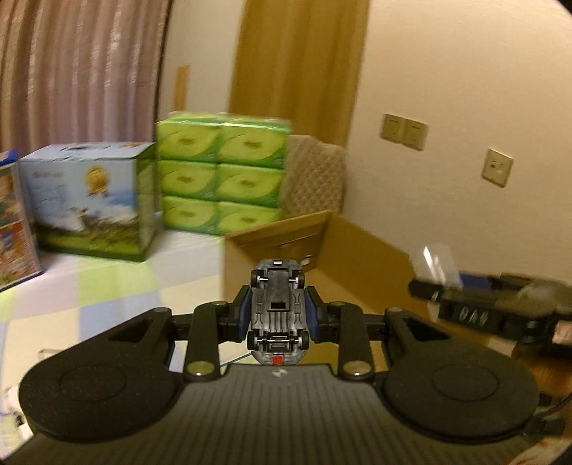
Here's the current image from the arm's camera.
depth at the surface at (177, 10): 894 millimetres.
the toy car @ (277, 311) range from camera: 137 millimetres.
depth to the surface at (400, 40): 674 millimetres.
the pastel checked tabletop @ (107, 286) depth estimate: 378 millimetres.
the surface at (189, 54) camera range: 797 millimetres.
